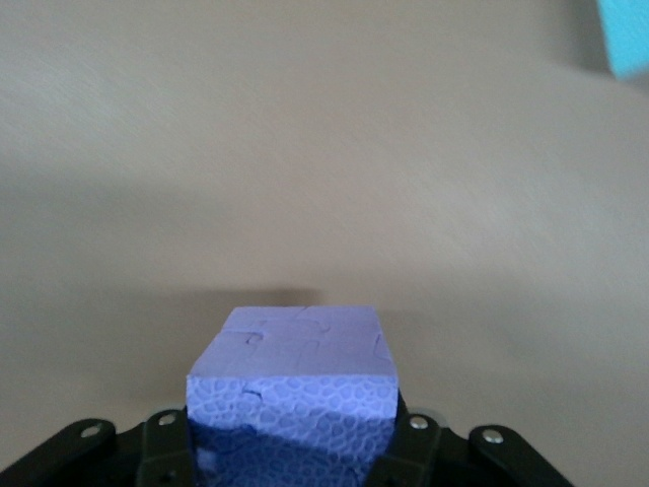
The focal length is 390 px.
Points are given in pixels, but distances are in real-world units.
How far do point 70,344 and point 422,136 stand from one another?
21.3cm

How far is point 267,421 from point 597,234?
0.707 ft

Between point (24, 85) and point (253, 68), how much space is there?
10.8cm

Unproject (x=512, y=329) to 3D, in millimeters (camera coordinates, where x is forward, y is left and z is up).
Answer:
(225, -106, -47)

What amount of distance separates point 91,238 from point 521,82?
24.0cm

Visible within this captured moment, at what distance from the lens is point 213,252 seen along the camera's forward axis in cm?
20.4

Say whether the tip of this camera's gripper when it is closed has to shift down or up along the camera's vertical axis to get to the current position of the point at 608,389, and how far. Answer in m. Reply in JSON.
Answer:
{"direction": "down", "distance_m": 0.023}

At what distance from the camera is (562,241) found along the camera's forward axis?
22.2cm

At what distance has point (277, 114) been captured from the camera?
0.200m

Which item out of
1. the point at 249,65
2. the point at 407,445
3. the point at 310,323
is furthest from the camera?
the point at 249,65

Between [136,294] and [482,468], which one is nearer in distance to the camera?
[482,468]

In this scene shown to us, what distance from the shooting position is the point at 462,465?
4.06 inches

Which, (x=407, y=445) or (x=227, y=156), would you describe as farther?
(x=227, y=156)

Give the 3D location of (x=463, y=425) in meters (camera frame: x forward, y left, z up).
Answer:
(0.229, -0.080, -0.104)

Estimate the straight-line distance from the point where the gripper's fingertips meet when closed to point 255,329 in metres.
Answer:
0.044

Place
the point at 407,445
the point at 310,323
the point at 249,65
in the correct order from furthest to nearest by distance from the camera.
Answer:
the point at 249,65, the point at 310,323, the point at 407,445

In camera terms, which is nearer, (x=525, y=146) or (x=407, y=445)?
(x=407, y=445)

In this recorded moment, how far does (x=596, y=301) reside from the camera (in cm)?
22.8

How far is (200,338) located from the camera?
20.8cm

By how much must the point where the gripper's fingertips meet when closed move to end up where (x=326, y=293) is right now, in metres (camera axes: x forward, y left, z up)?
(0.048, -0.009, 0.038)

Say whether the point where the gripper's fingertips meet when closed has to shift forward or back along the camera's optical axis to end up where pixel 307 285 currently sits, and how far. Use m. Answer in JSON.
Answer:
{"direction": "forward", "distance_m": 0.046}

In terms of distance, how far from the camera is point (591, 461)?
0.784 ft

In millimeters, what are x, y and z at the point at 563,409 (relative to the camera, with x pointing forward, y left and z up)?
(234, -141, -97)

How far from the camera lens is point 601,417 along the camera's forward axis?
23.7 cm

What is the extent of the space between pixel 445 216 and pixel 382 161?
0.150 ft

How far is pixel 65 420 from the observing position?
20.5 cm

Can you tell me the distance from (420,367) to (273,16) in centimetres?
20.1
